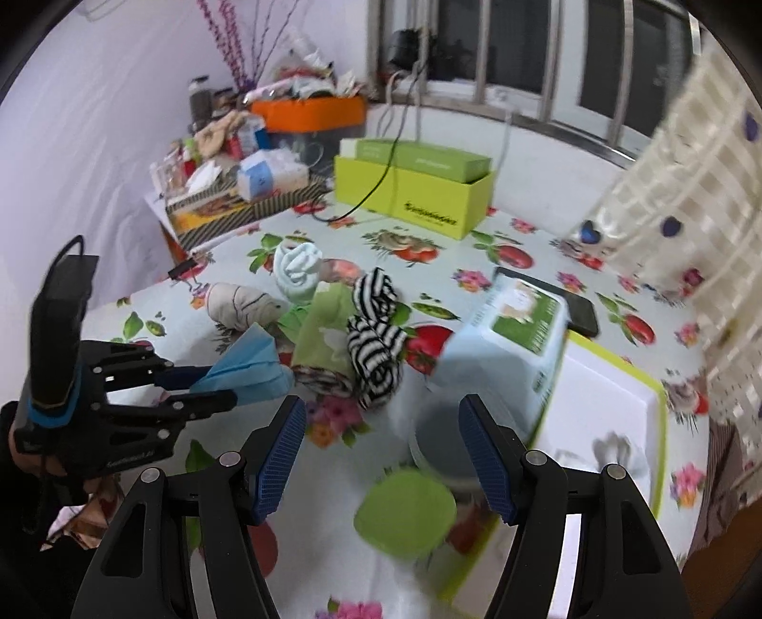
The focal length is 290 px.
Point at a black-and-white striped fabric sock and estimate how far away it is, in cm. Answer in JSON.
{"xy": [376, 342], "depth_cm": 22.6}
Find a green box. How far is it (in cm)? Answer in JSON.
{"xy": [446, 207], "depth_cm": 42.6}
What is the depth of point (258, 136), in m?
0.58
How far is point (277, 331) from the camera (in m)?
0.30
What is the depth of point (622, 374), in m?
0.24
